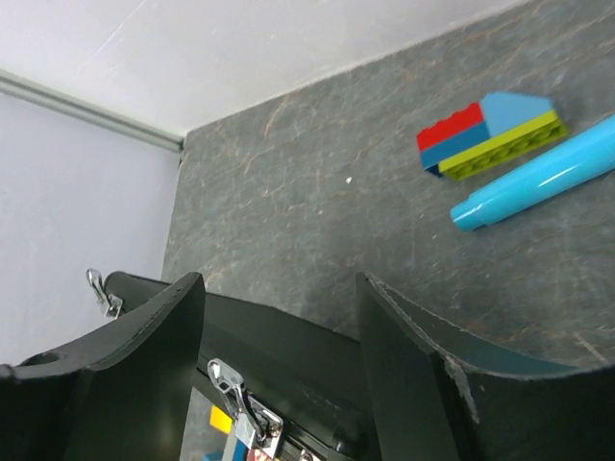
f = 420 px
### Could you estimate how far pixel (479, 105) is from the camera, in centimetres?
36.6 centimetres

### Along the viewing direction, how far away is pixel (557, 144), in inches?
13.6 inches

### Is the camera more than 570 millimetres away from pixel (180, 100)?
yes

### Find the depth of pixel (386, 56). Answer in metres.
0.497 metres

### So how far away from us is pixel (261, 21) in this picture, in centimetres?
47.1 centimetres

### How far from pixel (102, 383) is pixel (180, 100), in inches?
28.4 inches

